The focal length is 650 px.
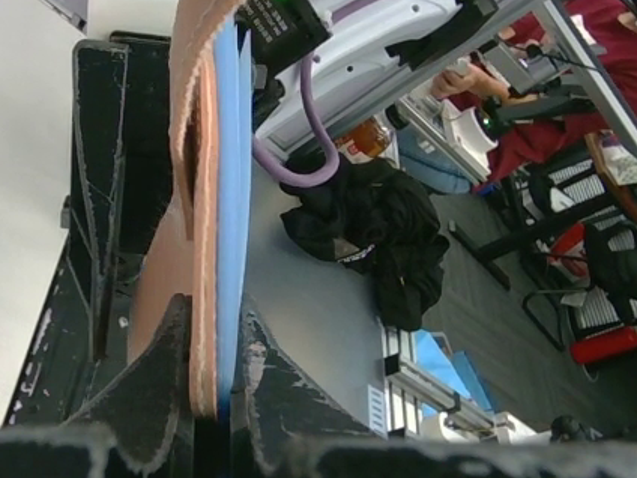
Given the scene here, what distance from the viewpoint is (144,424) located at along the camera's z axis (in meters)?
0.073

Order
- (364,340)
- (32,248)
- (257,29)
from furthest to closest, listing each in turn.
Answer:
(364,340), (32,248), (257,29)

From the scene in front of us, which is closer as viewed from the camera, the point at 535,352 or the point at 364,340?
the point at 364,340

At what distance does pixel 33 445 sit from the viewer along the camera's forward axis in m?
0.033

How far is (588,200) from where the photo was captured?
416.1 centimetres

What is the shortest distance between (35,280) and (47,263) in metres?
0.023

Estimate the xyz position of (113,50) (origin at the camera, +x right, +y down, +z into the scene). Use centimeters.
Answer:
(-8.0, -7.4, 24.3)

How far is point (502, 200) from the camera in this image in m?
4.711

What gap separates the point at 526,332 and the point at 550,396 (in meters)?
0.376

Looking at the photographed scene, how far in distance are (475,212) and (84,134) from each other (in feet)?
13.876

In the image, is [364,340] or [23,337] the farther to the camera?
[364,340]

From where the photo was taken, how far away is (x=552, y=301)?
4.654 m

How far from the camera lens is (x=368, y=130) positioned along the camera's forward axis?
1.007m

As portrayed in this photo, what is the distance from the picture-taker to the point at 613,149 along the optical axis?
3.400m

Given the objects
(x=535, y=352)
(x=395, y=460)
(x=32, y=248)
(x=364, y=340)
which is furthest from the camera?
(x=535, y=352)

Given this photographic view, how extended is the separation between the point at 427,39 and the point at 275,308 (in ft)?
1.331

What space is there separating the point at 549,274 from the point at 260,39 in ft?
15.082

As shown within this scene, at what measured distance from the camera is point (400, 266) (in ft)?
3.367

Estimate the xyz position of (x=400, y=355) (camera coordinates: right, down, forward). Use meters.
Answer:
(0.114, 0.168, 0.976)

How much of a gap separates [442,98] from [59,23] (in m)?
1.107

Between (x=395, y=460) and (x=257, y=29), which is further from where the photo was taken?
(x=257, y=29)

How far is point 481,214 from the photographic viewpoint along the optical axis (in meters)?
4.402

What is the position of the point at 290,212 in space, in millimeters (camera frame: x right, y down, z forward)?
(-43, -38, 926)
